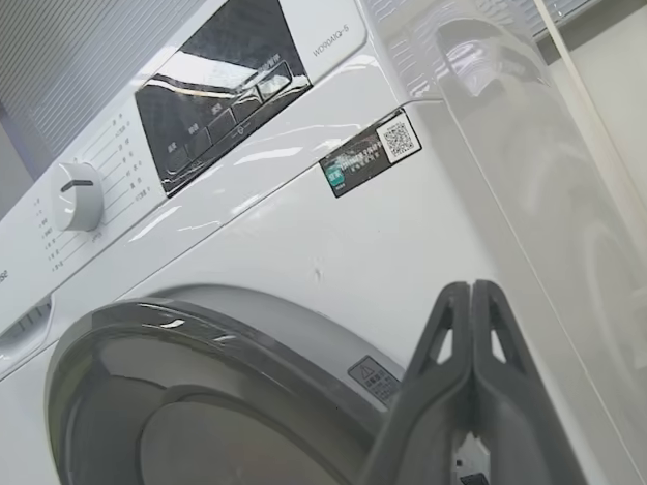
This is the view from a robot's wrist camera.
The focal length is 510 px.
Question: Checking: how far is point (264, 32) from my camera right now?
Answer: 11.6 inches

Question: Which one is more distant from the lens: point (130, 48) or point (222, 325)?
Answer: point (130, 48)

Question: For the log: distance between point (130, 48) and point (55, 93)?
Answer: 15.0 inches

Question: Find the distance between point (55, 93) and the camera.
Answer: 70.0 inches

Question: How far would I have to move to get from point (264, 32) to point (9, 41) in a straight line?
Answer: 73.2 inches

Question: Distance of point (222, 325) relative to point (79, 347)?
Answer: 5.8 inches

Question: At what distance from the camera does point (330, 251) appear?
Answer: 12.0 inches

